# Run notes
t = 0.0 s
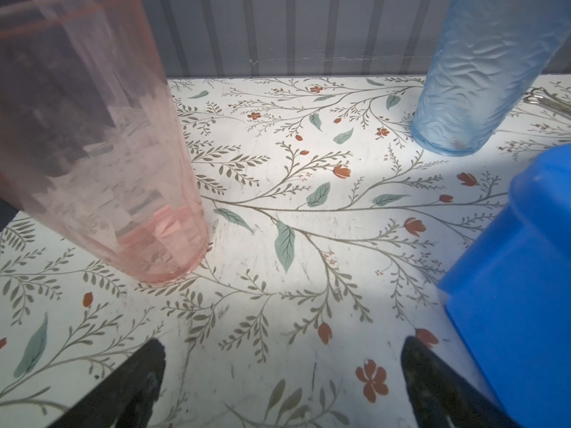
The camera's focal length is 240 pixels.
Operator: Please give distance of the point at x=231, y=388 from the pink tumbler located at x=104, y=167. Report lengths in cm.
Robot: Roughly 11.6 cm.
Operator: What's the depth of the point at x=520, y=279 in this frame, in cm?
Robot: Roughly 9.8 cm.
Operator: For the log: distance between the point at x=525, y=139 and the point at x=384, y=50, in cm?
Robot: Roughly 20.8 cm.
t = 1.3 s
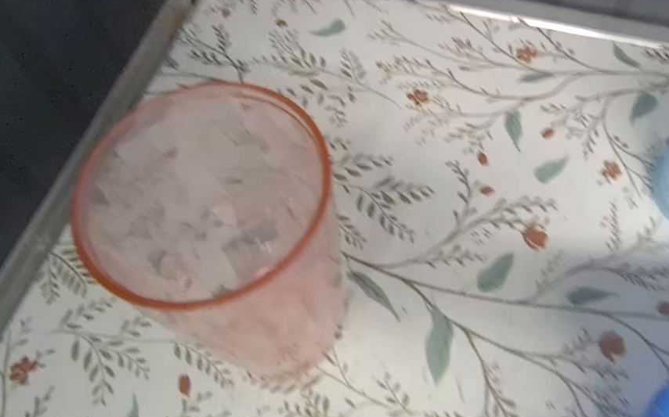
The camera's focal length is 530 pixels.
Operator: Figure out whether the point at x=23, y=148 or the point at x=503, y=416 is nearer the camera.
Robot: The point at x=503, y=416.
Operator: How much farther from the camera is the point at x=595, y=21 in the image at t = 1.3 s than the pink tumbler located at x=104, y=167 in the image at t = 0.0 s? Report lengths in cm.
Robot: 31.1 cm.
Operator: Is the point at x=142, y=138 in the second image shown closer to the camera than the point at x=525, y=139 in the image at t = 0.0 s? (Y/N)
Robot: Y.
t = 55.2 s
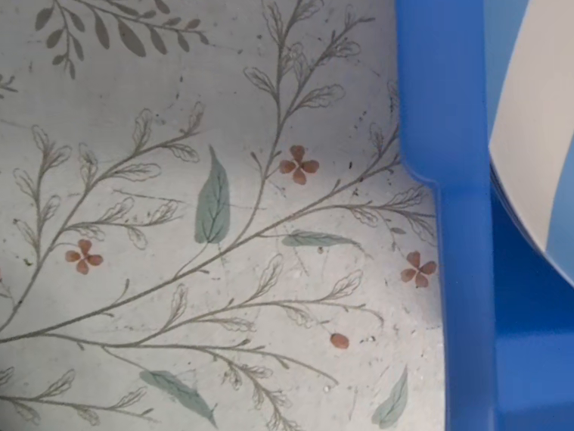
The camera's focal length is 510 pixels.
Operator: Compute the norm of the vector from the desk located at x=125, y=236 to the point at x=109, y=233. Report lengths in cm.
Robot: Roughly 0.6 cm.
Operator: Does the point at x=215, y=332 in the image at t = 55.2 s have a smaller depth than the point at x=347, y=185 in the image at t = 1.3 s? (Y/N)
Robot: Y.
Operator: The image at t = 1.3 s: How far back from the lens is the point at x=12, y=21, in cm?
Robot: Roughly 36.9 cm.
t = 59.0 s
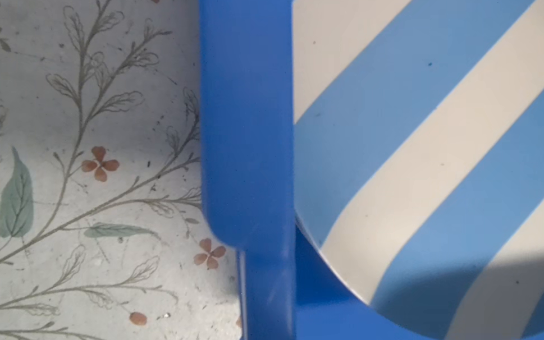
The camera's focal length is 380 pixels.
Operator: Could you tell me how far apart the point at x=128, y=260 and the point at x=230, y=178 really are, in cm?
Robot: Roughly 11.5 cm.
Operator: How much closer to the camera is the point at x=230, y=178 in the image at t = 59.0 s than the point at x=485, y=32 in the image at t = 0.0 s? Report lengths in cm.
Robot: 8.0 cm.
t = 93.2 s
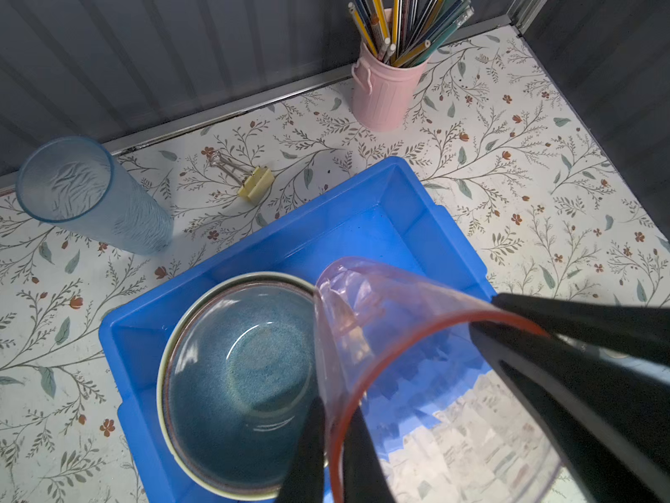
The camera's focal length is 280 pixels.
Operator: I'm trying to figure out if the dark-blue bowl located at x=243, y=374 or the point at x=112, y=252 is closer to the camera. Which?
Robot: The dark-blue bowl located at x=243, y=374.
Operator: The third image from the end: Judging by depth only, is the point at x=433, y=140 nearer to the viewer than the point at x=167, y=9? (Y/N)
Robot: Y.
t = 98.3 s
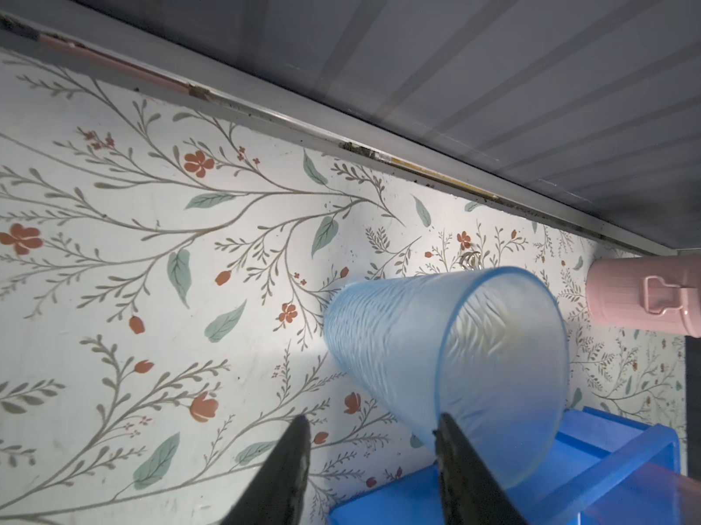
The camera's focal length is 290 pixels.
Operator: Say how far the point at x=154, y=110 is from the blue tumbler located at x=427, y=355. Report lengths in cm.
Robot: Roughly 20.6 cm.
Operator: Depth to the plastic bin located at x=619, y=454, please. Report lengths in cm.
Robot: Roughly 24.3 cm.
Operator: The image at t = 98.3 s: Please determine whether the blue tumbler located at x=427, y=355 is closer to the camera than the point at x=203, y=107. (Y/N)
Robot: Y.
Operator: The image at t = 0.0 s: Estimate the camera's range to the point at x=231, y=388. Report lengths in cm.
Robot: Roughly 12.6 cm.
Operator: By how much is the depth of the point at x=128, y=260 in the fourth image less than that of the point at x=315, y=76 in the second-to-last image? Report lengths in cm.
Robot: 32.2 cm.
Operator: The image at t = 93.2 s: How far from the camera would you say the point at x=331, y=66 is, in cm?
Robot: Roughly 50.9 cm.
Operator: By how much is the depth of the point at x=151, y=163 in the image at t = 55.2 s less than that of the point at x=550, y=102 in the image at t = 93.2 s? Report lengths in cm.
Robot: 27.7 cm.
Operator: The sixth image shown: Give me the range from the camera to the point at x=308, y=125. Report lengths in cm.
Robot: Roughly 24.4 cm.
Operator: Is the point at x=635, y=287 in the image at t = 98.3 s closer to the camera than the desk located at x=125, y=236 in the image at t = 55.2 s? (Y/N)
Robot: N.
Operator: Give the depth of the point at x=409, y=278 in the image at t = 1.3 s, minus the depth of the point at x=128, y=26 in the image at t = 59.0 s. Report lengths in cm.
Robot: 15.1 cm.
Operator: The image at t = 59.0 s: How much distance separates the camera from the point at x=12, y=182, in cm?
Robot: Roughly 15.8 cm.
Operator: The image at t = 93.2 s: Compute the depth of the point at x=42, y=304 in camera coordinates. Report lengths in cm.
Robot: Roughly 35.6 cm.
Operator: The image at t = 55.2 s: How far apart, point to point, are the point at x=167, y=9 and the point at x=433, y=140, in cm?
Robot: Roughly 14.5 cm.
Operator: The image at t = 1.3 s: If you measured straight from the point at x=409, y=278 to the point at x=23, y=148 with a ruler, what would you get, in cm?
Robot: Roughly 26.6 cm.
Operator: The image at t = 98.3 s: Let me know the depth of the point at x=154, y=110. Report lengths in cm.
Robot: Roughly 18.9 cm.
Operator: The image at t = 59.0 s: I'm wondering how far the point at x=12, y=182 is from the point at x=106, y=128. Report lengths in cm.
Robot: Roughly 4.3 cm.
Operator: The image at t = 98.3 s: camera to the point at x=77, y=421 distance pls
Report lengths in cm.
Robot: Roughly 17.0 cm.
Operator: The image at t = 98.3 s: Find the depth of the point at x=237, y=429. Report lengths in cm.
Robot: Roughly 20.3 cm.
